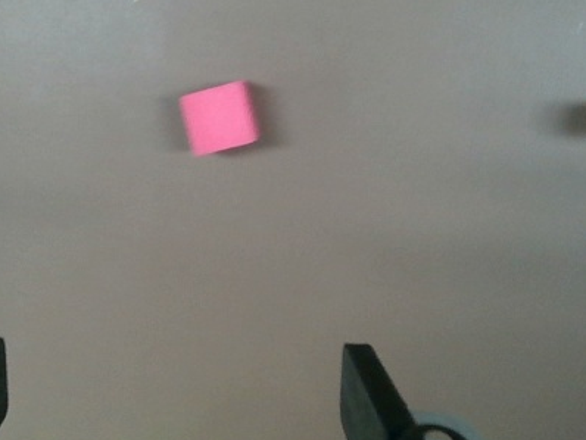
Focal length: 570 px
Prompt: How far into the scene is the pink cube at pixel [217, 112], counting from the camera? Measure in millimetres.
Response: 539 millimetres

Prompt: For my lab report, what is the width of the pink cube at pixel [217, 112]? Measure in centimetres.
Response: 6.4 centimetres

